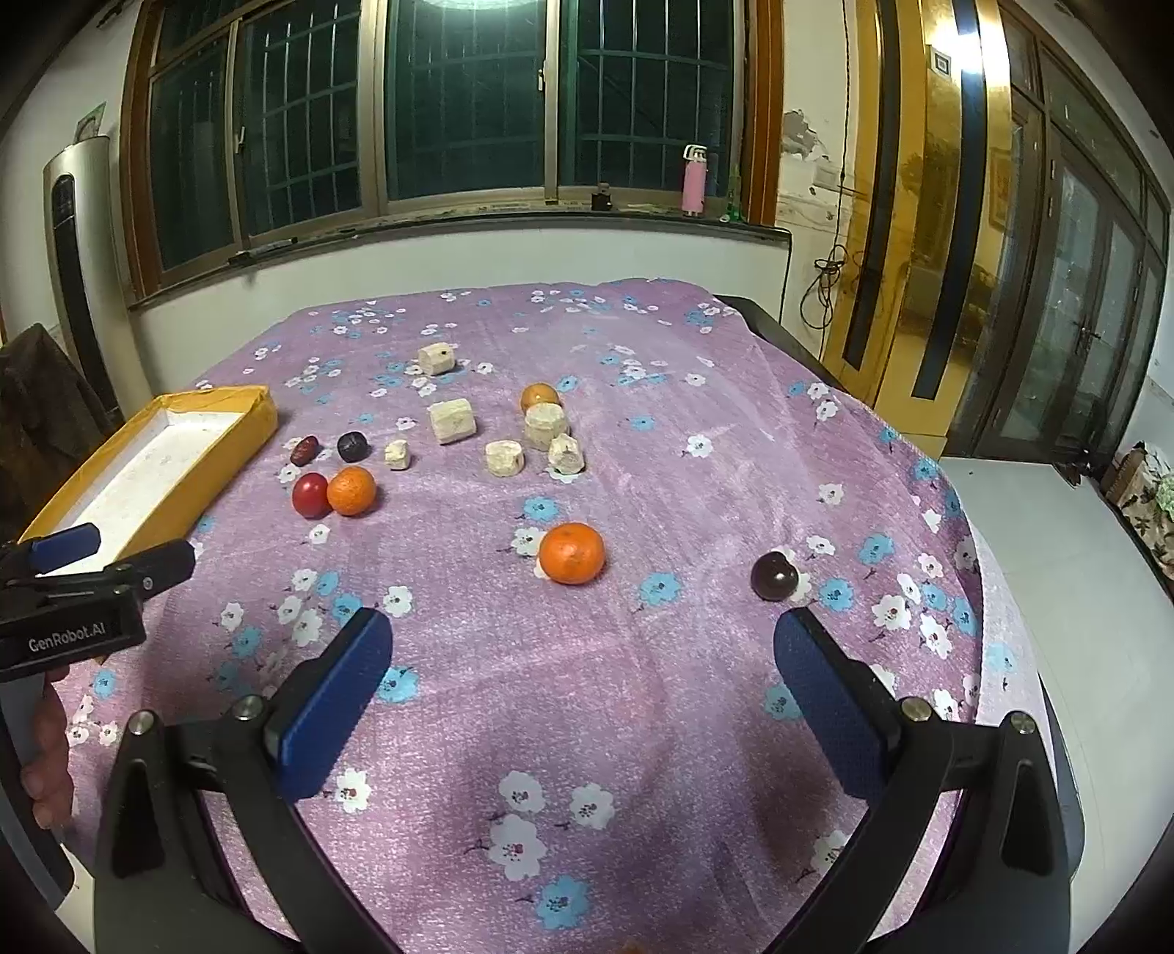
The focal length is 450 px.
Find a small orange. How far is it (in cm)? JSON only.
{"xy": [572, 548], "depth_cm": 22.5}
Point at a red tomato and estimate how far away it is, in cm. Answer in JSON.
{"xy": [307, 498], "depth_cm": 26.1}
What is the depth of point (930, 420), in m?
1.162
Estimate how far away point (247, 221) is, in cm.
116.4
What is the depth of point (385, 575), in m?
0.237
